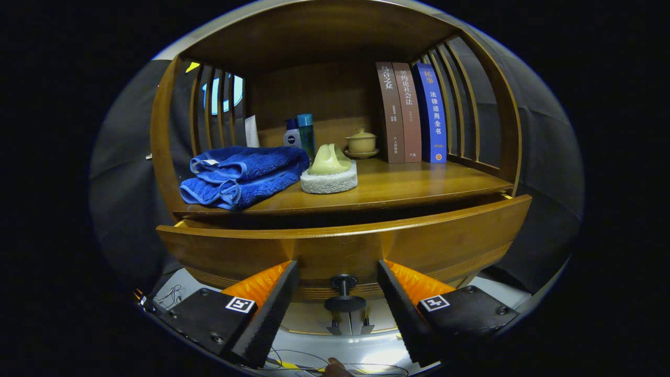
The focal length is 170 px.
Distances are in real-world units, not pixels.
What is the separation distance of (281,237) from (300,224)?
0.050 metres

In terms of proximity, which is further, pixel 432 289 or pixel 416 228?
pixel 416 228

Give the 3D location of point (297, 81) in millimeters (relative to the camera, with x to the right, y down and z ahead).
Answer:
(-126, -392, 391)

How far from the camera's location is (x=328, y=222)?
0.559 ft

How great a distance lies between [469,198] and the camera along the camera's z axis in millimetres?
160

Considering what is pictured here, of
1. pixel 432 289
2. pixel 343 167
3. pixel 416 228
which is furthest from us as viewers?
pixel 343 167

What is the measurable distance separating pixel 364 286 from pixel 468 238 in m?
0.112

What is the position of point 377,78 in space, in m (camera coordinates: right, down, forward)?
(0.081, -0.283, 0.273)

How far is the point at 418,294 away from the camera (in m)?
0.077

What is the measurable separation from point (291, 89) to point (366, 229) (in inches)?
19.98

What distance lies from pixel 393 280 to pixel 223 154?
0.333 metres

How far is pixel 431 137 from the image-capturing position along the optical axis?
0.963 feet

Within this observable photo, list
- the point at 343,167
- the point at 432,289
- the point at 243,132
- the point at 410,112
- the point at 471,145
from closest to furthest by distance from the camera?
1. the point at 432,289
2. the point at 343,167
3. the point at 471,145
4. the point at 410,112
5. the point at 243,132

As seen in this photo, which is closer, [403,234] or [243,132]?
[403,234]

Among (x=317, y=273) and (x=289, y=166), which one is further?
(x=289, y=166)

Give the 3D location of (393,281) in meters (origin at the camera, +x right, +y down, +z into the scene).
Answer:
(0.036, 0.065, 0.095)

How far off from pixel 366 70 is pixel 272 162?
17.35 inches

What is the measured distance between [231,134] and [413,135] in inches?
17.07

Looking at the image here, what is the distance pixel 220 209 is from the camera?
17.4cm

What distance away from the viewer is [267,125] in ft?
1.471

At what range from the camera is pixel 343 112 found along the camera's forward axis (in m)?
0.437

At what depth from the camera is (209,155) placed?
0.759 ft

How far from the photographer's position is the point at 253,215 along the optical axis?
16.9 centimetres
